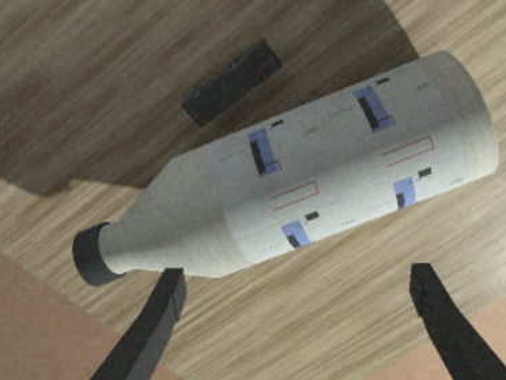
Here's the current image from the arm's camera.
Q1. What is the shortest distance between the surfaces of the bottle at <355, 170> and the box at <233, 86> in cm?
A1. 0.9

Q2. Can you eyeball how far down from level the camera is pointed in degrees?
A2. 59

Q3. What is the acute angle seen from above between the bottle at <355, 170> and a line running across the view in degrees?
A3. 23

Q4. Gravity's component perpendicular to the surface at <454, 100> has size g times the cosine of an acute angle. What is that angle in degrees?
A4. 41

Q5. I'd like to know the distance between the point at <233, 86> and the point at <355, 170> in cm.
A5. 7.5

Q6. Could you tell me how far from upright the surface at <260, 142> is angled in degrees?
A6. 19

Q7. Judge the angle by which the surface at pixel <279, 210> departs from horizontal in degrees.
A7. 11

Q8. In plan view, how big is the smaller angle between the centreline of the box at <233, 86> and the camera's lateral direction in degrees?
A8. 38

